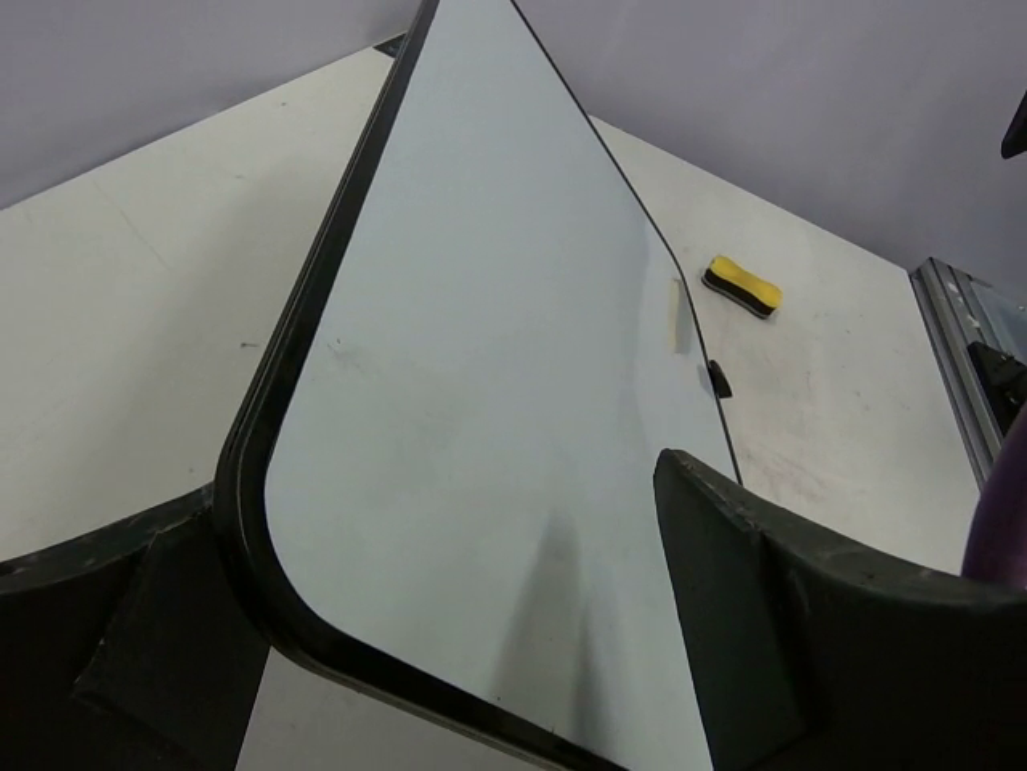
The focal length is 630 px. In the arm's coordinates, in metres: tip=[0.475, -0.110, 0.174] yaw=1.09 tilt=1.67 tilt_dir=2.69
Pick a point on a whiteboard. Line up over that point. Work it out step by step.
Whiteboard: at (504, 368)
Where the gripper would land: (478, 462)
Error right in the image ~ 0.007 m
Error up in the image ~ 0.034 m
Image right, in the arm's axes = (cos(yaw), sin(yaw)) = (cos(1.09), sin(1.09)) = (0.462, 0.887)
Image up, in the arm's axes = (-sin(yaw), cos(yaw)) = (-0.887, 0.462)
Move = error right * image right + error up * image up = 0.007 * (0.462, 0.887) + 0.034 * (-0.887, 0.462) = (-0.027, 0.022) m
New position = tip + move = (0.475, -0.110) + (-0.027, 0.022) = (0.448, -0.088) m
Length of the move = sqrt((-0.027)**2 + 0.022**2) = 0.035 m
Lined up before moving (within 0.02 m)? 0.035 >= 0.02, so no
